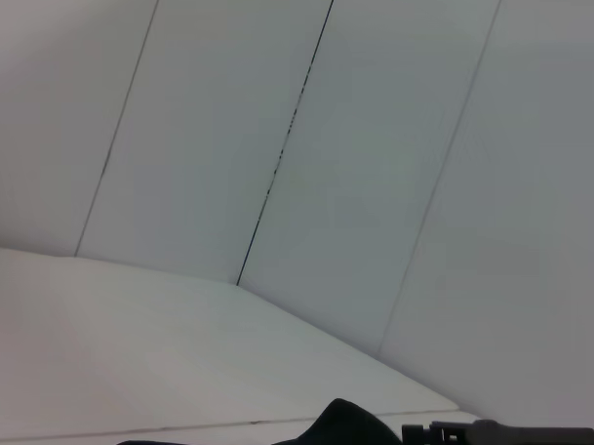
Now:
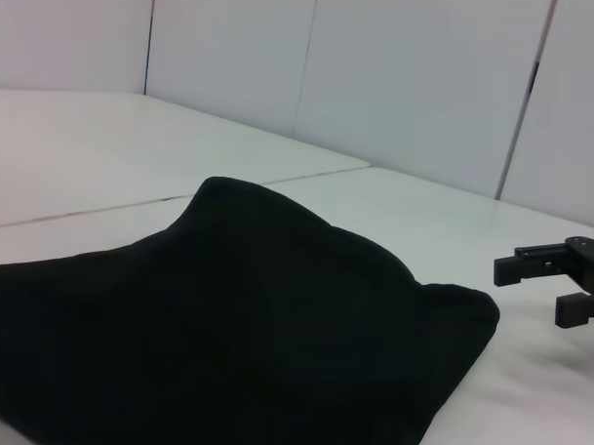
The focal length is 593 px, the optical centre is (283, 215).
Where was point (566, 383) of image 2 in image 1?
out of view
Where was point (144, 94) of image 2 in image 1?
[238, 285]
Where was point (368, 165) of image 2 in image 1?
[456, 408]
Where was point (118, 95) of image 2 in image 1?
[214, 281]
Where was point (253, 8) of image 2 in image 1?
[358, 226]
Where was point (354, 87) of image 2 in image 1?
[450, 321]
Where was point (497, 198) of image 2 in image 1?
out of view
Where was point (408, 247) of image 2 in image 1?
out of view
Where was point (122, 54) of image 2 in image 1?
[227, 245]
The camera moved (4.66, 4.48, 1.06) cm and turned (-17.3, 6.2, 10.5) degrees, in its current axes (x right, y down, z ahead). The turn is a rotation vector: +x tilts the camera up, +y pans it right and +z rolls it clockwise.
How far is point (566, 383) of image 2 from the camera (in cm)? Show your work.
In image 1: out of view, so can't triangulate
Depth by eye ~ 37.1 cm
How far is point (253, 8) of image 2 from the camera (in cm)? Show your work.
In image 1: (358, 226)
Lens distortion: small
Corrected for the turn = (358, 226) rotated by (17.3, -6.2, -10.5) degrees = (279, 35)
Parallax in y = 35 - 8 = 27 px
Pixels from centre = 35 - 215 = -180 px
Depth = (focal length * move down - pixels from centre * move ahead) / parallax = (593 * 4.48 - (-180) * 1.06) / 27 = (2656.64 - (-190.8)) / 27 = 2847.44 / 27 = 105.5 cm
